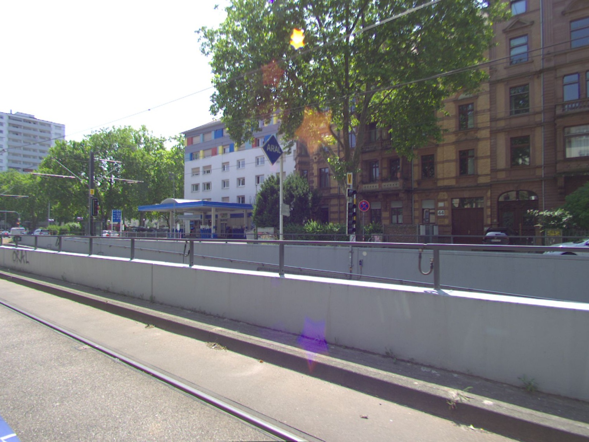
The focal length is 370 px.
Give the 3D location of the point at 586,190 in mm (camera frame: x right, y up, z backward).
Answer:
(16537, 1685, -22029)

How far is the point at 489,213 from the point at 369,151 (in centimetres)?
1058

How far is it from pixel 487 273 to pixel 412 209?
72.5ft

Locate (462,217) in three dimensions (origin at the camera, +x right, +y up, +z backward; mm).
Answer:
(13174, 233, -29806)

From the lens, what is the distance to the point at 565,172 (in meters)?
24.5

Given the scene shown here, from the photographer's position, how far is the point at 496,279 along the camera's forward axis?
10364 millimetres

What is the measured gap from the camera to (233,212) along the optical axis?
191 feet

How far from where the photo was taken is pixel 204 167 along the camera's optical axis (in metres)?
63.4

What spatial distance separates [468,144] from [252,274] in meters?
21.8

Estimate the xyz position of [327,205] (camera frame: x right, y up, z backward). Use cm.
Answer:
(321, 153, -3727)

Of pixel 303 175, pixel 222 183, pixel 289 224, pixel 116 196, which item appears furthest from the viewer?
pixel 116 196

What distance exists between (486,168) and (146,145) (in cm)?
6423

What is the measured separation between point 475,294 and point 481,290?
202 millimetres

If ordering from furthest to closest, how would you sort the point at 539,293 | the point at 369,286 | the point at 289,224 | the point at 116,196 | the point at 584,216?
the point at 116,196
the point at 289,224
the point at 584,216
the point at 369,286
the point at 539,293

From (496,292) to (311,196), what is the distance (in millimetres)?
23544

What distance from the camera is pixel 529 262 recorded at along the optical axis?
993 cm

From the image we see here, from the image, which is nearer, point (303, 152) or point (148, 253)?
point (148, 253)

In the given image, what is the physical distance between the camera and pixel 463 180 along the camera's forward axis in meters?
29.6

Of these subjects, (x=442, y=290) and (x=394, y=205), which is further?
(x=394, y=205)

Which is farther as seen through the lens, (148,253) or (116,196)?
(116,196)

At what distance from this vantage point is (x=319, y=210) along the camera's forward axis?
3427 centimetres

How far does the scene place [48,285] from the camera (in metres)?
8.60

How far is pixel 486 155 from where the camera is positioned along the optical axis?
1127 inches
